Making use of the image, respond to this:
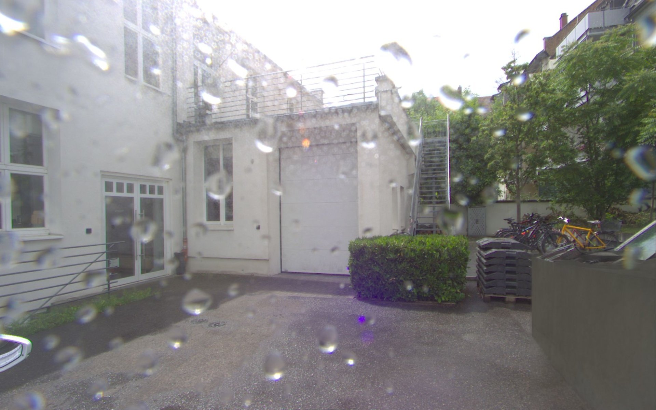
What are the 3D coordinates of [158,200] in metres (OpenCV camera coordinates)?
(-4.93, -0.30, 9.74)

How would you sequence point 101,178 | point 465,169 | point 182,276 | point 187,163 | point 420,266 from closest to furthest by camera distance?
1. point 420,266
2. point 101,178
3. point 182,276
4. point 187,163
5. point 465,169

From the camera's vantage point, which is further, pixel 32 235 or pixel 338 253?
pixel 338 253

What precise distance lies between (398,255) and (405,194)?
22.7 feet

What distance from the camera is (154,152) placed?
881 cm

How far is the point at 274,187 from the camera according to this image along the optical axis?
9171 mm

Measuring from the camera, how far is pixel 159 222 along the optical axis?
10.2m

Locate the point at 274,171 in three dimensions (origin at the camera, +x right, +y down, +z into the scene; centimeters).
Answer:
(-146, -105, 916)

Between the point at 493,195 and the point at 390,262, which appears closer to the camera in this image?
the point at 390,262

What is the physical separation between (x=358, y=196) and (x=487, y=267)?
3792 millimetres

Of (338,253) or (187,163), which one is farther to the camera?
(187,163)

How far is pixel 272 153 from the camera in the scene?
9.07m

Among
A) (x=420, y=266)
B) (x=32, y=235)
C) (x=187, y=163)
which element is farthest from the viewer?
(x=187, y=163)

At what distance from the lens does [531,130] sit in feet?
40.7

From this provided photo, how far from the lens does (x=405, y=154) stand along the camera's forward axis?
1232 centimetres

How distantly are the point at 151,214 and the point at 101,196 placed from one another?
2.48 metres

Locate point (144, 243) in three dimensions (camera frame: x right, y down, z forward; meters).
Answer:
(-4.62, 0.77, 8.42)

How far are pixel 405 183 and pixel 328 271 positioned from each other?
5.08 meters

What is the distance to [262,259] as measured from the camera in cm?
884

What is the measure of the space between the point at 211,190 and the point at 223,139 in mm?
1706

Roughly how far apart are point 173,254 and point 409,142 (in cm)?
802

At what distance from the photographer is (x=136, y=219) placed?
8.36 meters

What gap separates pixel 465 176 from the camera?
1706cm
